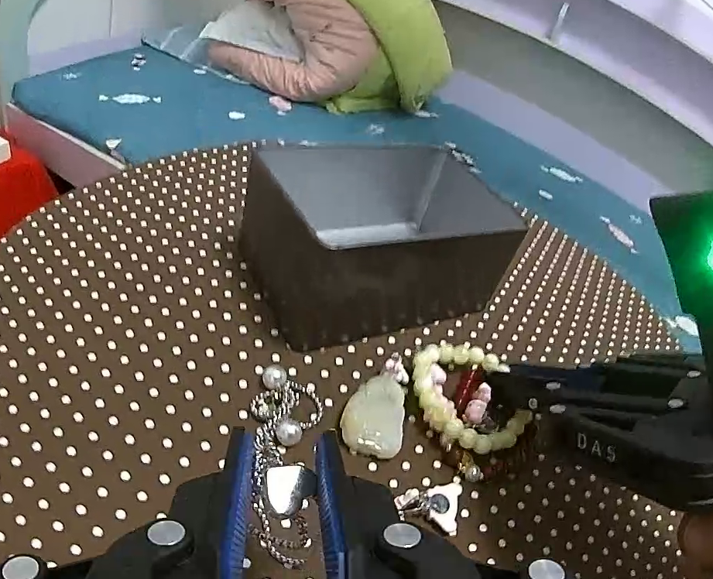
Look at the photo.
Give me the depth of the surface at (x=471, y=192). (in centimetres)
30.9 cm.

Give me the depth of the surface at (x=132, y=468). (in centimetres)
16.8 cm.

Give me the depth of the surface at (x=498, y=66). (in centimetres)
152.1 cm.

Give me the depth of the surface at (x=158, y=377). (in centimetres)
20.4 cm.

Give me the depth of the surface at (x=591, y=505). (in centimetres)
21.7 cm.

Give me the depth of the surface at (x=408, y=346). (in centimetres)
26.7 cm.

